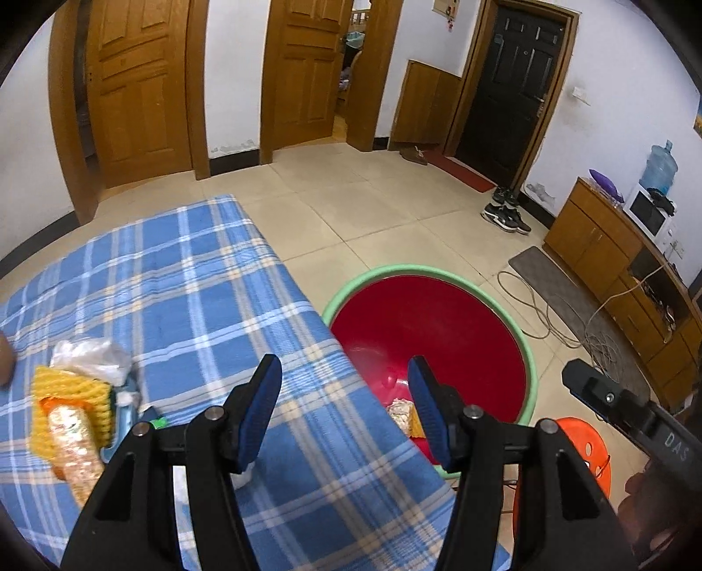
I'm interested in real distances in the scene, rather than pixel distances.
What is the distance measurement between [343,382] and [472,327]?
0.218m

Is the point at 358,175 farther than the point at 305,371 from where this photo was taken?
Yes

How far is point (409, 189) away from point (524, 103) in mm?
1514

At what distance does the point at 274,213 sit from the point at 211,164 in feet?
2.228

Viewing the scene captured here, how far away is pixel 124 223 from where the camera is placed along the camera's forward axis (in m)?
1.107

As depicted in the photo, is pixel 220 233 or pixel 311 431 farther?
pixel 220 233

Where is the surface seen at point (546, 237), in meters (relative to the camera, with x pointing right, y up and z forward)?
(1.346, 0.361, 1.446)

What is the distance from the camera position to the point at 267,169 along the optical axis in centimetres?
162.5

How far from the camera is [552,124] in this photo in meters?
1.392

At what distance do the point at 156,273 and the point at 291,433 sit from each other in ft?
0.725

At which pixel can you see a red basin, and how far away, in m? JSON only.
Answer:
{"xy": [439, 334], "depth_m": 0.382}

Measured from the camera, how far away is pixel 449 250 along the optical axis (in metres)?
1.286

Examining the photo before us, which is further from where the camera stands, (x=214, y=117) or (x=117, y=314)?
(x=214, y=117)

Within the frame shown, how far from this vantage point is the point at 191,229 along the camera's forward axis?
0.294 metres

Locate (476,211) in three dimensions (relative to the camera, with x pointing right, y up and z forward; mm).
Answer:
(890, 550, 1662)

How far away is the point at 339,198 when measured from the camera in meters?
1.467

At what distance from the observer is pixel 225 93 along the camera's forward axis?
1.147 meters

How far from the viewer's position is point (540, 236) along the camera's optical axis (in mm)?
1653

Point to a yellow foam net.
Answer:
(61, 381)

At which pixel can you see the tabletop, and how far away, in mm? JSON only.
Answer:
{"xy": [211, 307], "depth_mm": 230}

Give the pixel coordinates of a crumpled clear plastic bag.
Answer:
[94,358]

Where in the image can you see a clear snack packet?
[75,444]

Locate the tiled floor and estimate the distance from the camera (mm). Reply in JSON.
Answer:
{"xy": [351, 206], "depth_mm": 1424}
